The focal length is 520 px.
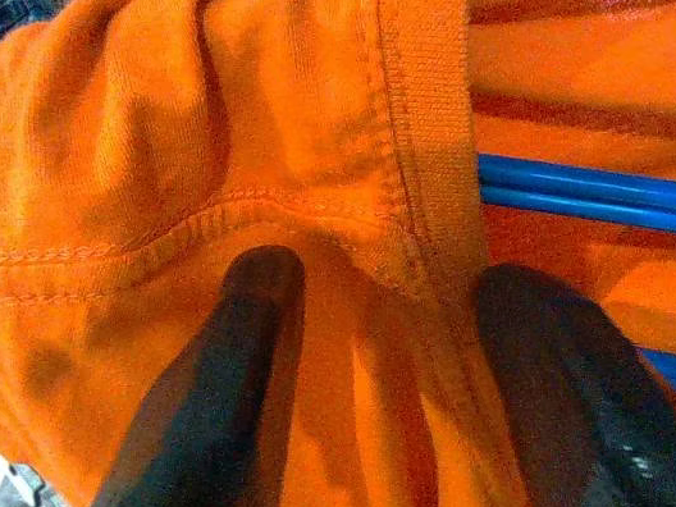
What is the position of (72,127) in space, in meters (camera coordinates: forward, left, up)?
(0.095, 0.047, 0.023)

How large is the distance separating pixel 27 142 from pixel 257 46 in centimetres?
4.3

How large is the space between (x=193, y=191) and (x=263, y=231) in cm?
1.5

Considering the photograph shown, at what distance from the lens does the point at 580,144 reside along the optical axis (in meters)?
0.110

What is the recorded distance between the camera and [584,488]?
0.196 ft

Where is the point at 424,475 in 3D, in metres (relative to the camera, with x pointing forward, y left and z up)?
(0.117, -0.020, -0.050)

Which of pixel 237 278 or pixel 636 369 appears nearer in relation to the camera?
pixel 636 369

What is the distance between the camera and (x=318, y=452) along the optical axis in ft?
0.403

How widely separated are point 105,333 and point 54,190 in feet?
0.094

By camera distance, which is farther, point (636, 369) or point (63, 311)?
point (63, 311)

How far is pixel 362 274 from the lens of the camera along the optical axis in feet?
0.352

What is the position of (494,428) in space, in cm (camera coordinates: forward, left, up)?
(10.1, -3.1, -3.4)

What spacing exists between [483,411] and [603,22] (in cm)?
8.2

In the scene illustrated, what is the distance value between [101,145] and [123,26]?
0.021 metres

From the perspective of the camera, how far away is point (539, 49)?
10.4 cm

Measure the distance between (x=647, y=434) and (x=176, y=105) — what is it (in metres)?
0.085

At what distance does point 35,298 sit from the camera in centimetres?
9.8

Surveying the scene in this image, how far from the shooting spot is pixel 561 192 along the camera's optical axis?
0.099m

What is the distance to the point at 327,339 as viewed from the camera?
4.50 inches

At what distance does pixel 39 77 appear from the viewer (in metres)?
0.092
